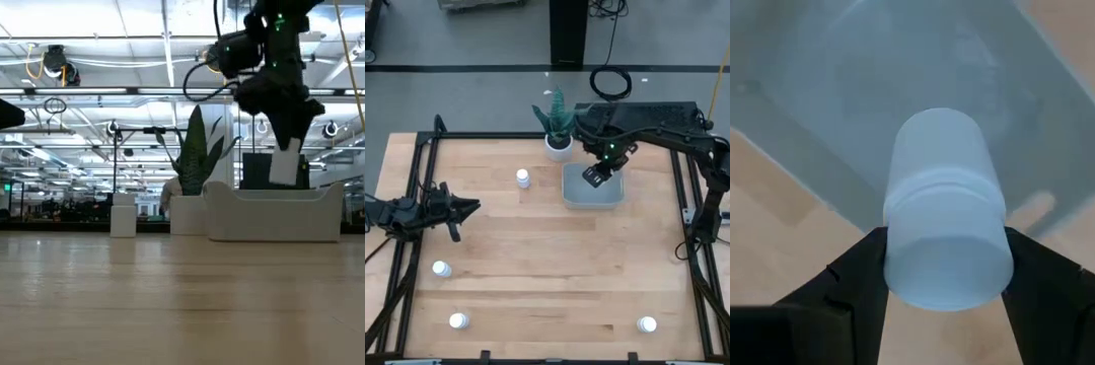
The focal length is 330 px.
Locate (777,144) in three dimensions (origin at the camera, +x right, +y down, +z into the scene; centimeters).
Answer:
(-8.4, -2.3, 20.0)

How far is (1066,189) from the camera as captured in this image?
0.824 feet

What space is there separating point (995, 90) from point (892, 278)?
17.3 centimetres

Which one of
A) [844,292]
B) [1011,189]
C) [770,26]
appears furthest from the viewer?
[1011,189]

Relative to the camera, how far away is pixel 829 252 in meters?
0.274

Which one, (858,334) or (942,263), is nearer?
(858,334)

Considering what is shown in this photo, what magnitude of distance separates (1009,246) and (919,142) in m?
0.050

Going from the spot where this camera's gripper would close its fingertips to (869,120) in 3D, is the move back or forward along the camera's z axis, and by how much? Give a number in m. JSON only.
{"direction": "forward", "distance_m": 0.121}

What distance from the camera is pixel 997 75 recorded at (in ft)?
0.719

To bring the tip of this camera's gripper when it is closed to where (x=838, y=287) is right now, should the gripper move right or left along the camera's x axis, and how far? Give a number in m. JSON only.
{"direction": "left", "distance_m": 0.024}

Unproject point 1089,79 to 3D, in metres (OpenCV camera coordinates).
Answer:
(0.120, -0.070, 0.221)

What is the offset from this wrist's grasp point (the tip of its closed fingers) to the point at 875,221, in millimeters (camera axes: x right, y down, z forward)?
(-34, 8, 112)

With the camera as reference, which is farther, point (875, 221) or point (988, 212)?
point (875, 221)

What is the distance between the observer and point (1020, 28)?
0.684 feet

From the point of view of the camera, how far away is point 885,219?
0.337 ft

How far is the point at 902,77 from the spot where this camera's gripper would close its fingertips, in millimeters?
143

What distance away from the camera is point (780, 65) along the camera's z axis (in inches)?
8.49

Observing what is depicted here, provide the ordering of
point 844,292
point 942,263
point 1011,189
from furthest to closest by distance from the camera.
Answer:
point 1011,189
point 942,263
point 844,292

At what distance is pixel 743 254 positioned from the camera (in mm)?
275

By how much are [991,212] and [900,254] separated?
0.028m

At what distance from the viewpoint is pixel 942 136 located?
0.118 m

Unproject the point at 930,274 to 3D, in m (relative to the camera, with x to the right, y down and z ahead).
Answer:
(0.005, 0.024, 0.087)

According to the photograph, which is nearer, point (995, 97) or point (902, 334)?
point (995, 97)

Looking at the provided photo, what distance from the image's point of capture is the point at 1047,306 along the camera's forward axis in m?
0.071

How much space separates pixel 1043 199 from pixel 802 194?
18.8cm

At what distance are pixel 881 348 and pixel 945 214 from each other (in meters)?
0.278

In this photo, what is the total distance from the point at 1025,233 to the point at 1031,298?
0.199 meters
